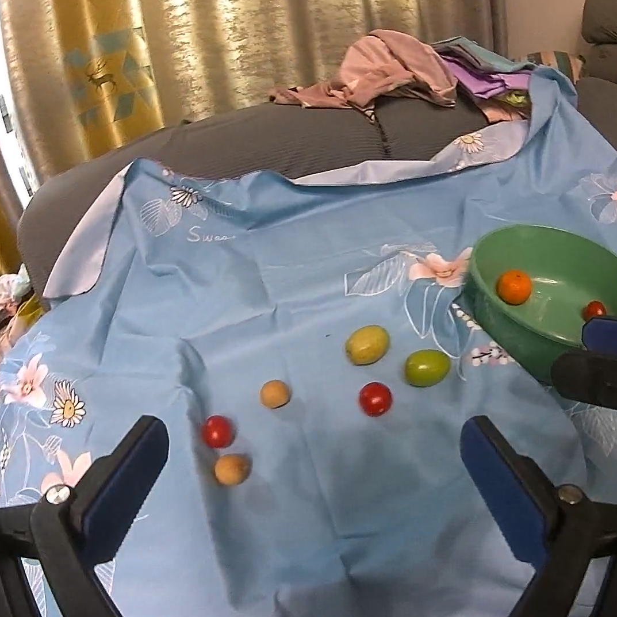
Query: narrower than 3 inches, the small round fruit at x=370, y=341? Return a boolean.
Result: True
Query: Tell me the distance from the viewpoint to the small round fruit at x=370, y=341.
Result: Depth: 32.9 centimeters.
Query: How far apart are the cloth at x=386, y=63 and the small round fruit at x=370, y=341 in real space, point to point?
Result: Approximately 60.7 centimeters.
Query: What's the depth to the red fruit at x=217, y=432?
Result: Approximately 28.3 centimeters.
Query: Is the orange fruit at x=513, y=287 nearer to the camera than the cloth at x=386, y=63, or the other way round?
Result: Closer: the orange fruit
